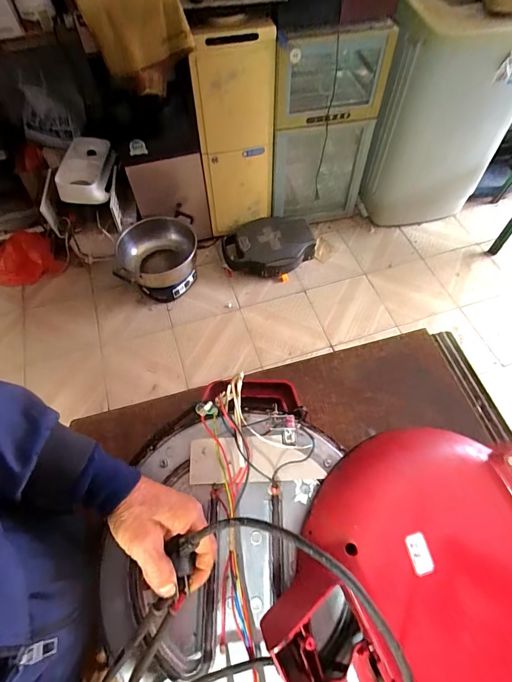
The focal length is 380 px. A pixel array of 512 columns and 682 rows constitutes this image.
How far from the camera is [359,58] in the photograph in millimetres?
1531

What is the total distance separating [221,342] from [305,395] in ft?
3.559

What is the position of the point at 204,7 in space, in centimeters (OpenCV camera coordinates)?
(-17.6, -114.2, 130.5)

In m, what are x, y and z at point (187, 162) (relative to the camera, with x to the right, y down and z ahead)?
(-0.284, -0.738, 1.578)

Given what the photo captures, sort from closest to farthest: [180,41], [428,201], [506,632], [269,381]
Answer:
[506,632], [269,381], [180,41], [428,201]

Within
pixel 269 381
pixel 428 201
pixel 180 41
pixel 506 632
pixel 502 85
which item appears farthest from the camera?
pixel 428 201

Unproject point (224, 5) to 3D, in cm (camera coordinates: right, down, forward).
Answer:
(-11.0, -115.8, 131.6)

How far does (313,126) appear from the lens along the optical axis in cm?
154.8

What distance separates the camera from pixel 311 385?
0.599 metres

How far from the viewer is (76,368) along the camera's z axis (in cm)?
171.2

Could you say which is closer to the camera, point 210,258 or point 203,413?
point 203,413

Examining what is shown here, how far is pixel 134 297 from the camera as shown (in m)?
1.763

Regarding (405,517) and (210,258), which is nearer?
(405,517)

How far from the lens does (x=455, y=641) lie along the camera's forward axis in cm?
36.5

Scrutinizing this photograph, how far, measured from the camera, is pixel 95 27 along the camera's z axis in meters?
1.478

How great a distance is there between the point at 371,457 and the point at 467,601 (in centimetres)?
16.1

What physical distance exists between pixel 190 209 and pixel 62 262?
669 mm

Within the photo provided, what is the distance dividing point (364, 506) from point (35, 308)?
73.09 inches

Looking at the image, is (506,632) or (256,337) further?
(256,337)

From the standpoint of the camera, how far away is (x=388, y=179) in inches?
72.52

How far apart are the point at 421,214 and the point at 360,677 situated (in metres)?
2.024

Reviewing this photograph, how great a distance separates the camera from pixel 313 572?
381 millimetres

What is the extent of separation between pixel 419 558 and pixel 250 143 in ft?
5.222
